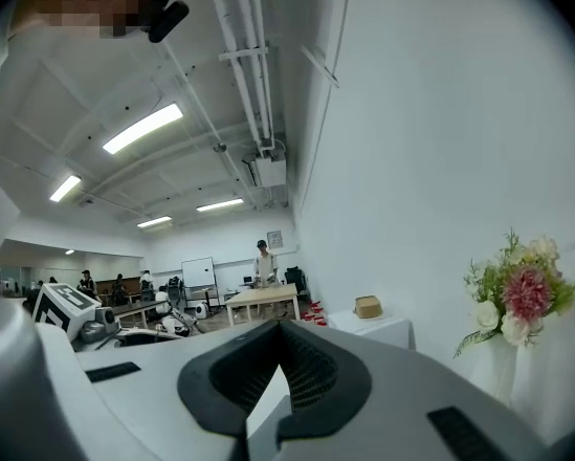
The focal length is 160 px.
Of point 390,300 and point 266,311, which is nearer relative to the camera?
point 390,300

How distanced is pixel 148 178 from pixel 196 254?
9.610 feet

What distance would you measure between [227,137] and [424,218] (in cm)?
317.3

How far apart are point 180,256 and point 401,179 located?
20.422 feet

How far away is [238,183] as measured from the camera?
4260 mm

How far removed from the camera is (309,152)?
1.848 metres

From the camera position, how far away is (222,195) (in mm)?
4532

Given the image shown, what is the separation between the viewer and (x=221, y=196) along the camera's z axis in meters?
4.550

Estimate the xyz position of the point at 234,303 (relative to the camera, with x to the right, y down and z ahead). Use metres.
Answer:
(-0.747, 1.021, 2.015)

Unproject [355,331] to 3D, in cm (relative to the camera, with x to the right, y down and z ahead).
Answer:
(27.3, 39.3, 53.0)

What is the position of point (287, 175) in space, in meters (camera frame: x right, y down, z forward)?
(0.006, -1.339, 3.761)

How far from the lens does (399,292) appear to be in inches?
23.73

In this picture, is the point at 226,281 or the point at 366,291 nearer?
the point at 366,291

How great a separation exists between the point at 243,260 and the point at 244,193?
2.159 meters

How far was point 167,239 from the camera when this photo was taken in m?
5.034

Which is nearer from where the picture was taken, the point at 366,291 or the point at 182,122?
the point at 366,291

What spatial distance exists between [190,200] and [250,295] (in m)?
3.707

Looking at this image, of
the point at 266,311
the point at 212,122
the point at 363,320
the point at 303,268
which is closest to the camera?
the point at 363,320

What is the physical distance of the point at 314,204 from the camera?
2.091 meters

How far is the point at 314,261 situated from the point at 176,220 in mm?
5061

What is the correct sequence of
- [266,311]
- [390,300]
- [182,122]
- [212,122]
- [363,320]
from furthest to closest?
[266,311]
[212,122]
[182,122]
[390,300]
[363,320]

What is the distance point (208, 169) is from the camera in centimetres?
338.0

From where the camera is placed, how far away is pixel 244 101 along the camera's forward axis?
140.7 cm
